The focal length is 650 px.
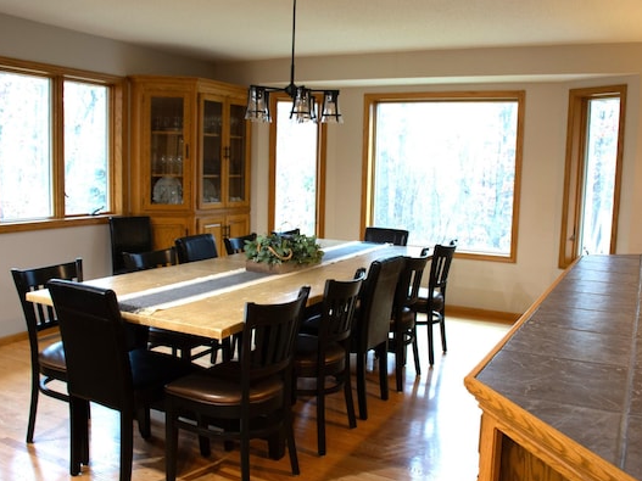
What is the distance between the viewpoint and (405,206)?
21.6ft

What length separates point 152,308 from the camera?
2.81 metres

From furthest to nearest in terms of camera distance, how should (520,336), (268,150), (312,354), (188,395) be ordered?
(268,150), (312,354), (188,395), (520,336)

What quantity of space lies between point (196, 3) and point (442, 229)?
332 centimetres

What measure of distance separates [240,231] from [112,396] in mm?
4203

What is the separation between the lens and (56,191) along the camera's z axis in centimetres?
531

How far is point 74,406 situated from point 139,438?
0.52 metres

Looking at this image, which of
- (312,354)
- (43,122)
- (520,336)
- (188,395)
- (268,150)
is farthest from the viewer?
(268,150)

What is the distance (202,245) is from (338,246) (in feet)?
3.51

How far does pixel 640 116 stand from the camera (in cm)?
511

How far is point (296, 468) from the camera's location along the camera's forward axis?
295 centimetres

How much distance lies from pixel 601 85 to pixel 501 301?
209 cm

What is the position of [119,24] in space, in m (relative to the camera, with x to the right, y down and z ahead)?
(-1.55, -1.66, 5.04)

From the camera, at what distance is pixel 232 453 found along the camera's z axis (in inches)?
124

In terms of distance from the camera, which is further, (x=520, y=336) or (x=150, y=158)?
(x=150, y=158)

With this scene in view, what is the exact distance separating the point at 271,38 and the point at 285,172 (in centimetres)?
178

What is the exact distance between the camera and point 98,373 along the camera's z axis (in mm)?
2702

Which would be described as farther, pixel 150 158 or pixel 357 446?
pixel 150 158

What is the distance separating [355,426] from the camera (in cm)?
347

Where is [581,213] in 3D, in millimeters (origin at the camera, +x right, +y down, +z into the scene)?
(2304, -237, 5746)

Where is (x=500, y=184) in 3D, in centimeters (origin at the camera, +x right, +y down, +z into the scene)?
(170, -53, 617)

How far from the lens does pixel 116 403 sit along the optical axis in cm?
268

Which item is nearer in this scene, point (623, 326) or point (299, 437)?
point (623, 326)
